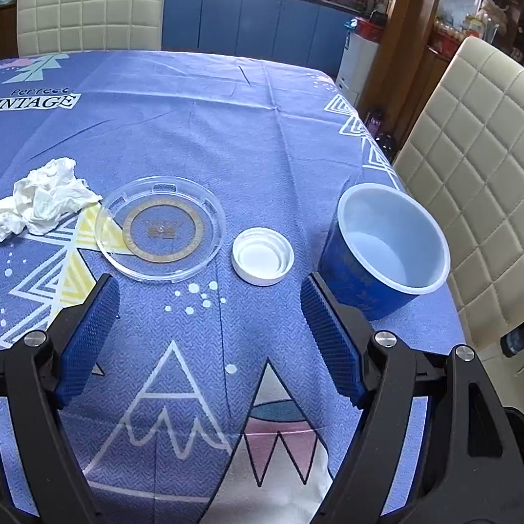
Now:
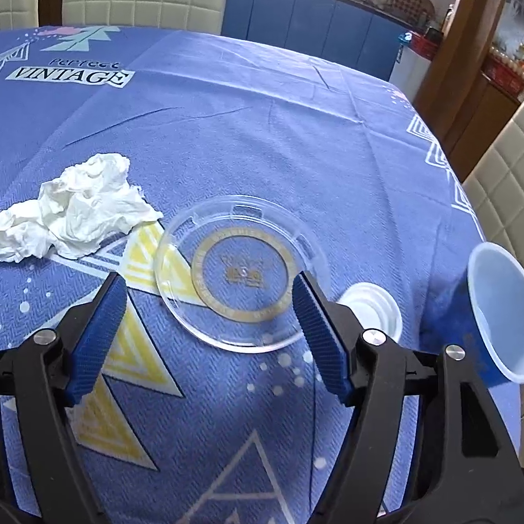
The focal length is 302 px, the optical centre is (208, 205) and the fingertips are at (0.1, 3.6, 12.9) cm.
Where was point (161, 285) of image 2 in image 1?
[102, 244]
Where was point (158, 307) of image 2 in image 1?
[100, 259]
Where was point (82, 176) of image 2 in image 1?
[42, 175]
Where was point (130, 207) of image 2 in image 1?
[77, 194]
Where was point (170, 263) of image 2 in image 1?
[108, 229]
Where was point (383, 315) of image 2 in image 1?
[279, 252]
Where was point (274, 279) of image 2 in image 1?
[184, 232]
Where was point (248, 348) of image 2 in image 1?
[165, 280]
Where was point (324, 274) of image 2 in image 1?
[224, 225]
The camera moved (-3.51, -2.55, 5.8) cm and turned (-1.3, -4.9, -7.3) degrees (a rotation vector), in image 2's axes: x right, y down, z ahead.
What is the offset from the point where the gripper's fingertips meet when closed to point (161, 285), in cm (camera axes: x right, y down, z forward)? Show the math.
Same point in image 1: (102, 244)
Lens distortion: small
Corrected for the turn = (102, 244) rotated by (1.3, 4.9, 7.3) degrees = (127, 224)
Disparity in y = 224 − 285 = -61 px
Pixels from centre = 224 − 205 = 19 px
Depth = (focal length × move down − pixels from centre × move ahead) / disparity = (302 × (-2.55) − 19 × 5.8) / (-61) = (-770.1 − 110.2) / (-61) = -880.3 / (-61) = 14.4 cm
Right of the camera ≈ -2.3 cm
Down from the camera ≈ 4.0 cm
Offset = (right, down, depth) − fingertips = (-2.3, 4.0, 14.4) − (0.1, 3.6, 12.9) = (-2.4, 0.4, 1.5) cm
If I closed now, would that point be between the fingertips? maybe
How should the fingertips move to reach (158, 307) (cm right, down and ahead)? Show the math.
Same point in image 1: (100, 259)
Lens distortion: small
Corrected for the turn = (100, 259) rotated by (1.3, 4.9, 7.3) degrees = (123, 239)
Disparity in y = 239 − 307 = -68 px
Pixels from centre = 239 − 205 = 34 px
Depth = (focal length × move down − pixels from centre × move ahead) / disparity = (302 × (-2.55) − 34 × 5.8) / (-68) = (-770.1 − 197.2) / (-68) = -967.3 / (-68) = 14.2 cm
Right of the camera ≈ -2.5 cm
Down from the camera ≈ 5.1 cm
Offset = (right, down, depth) − fingertips = (-2.5, 5.1, 14.2) − (0.1, 3.6, 12.9) = (-2.6, 1.5, 1.3) cm
If I closed now, would that point be between the fingertips? maybe
